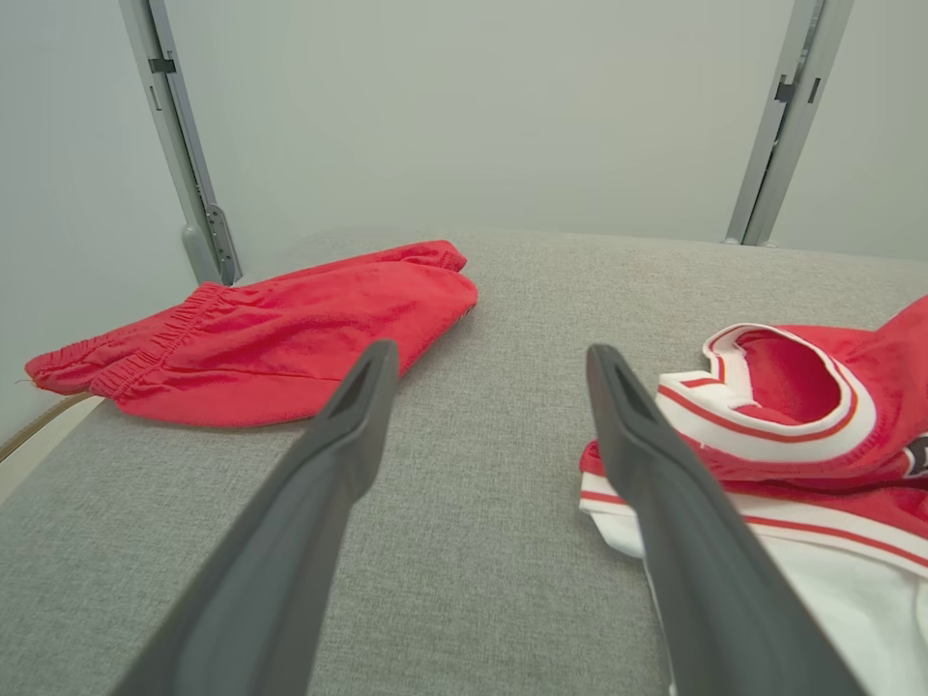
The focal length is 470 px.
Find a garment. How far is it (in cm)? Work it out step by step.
Position in the image: (239, 359)
Endpoints: (47, 389), (468, 310)
Apparent span = √((468 - 47)² + (389 - 310)²) = 428 px
Actual span ≈ 28.3 cm
Distance from the camera = focal length × actual span / apparent span = 470 × 28.3 / 428 = 31.1 cm
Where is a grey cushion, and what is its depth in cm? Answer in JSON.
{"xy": [492, 605], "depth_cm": 19.1}
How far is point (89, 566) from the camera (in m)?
0.201
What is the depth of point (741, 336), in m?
0.296
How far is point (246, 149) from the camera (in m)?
0.848
